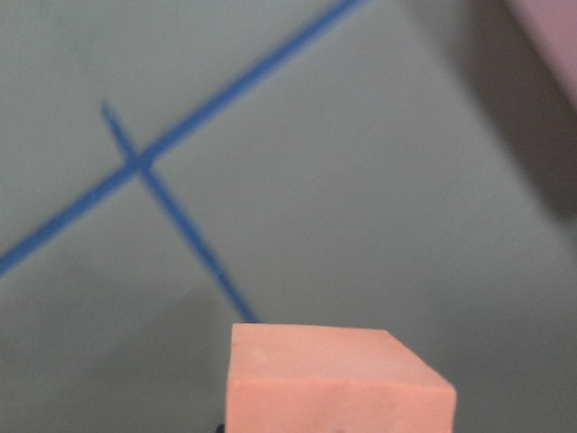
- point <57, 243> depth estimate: 264 mm
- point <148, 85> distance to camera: 267 mm
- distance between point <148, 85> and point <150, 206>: 77 mm
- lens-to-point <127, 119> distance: 266 mm
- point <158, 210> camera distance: 268 mm
